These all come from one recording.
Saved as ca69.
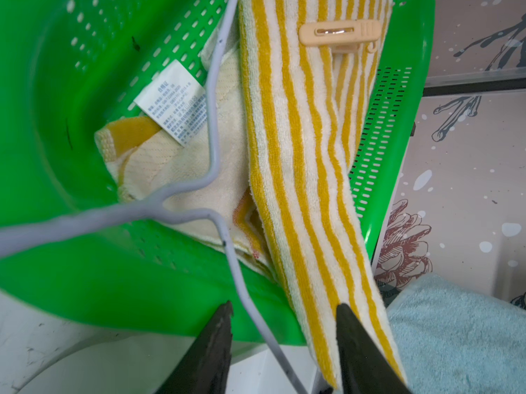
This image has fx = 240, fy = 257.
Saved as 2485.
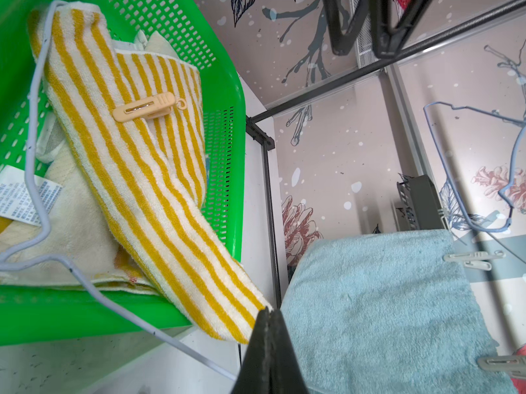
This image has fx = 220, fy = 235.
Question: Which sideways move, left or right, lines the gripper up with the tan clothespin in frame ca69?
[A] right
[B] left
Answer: A

